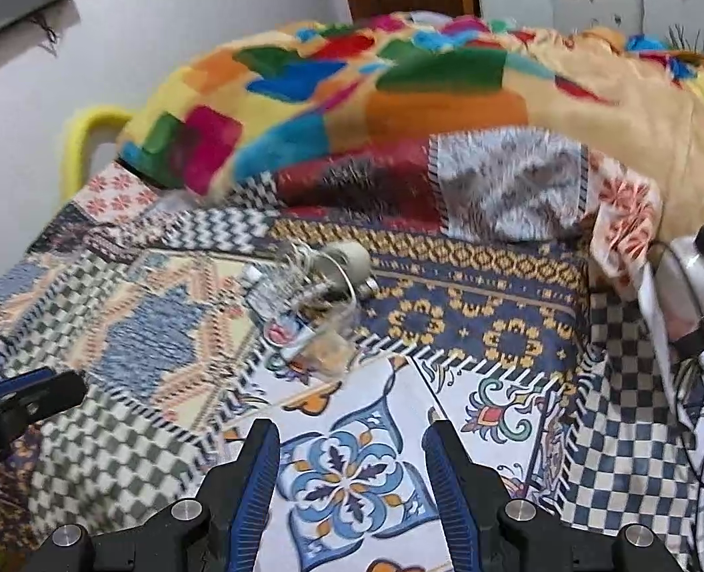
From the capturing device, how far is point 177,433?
272 mm

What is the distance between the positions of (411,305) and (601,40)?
0.963 metres

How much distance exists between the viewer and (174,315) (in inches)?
14.19

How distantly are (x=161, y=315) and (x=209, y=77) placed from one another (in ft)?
1.805

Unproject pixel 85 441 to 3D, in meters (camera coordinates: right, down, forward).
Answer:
(-0.231, 0.127, 0.281)

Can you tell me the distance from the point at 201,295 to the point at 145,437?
14.4 centimetres

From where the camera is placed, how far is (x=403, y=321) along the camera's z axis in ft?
0.978

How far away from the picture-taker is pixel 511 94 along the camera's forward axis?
402 millimetres

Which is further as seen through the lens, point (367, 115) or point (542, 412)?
point (367, 115)

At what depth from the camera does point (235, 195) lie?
0.564 metres

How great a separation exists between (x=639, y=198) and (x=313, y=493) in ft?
1.160

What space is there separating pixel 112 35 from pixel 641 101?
5.146 ft

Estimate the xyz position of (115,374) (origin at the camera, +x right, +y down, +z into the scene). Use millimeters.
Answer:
(-218, 76, 327)

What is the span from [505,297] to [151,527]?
27.9 cm

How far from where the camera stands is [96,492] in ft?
0.811

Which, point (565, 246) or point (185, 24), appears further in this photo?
point (185, 24)

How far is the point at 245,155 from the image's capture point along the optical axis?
1.811 feet

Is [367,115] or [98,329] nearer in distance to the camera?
[98,329]

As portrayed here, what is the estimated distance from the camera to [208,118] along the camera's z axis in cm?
64.4

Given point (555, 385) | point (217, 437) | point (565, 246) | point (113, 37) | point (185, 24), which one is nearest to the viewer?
point (555, 385)

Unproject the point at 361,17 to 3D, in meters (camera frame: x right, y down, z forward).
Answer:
(0.065, -1.835, 2.366)

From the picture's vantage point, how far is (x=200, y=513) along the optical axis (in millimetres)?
69

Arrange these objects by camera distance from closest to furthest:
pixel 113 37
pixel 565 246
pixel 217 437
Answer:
pixel 217 437
pixel 565 246
pixel 113 37
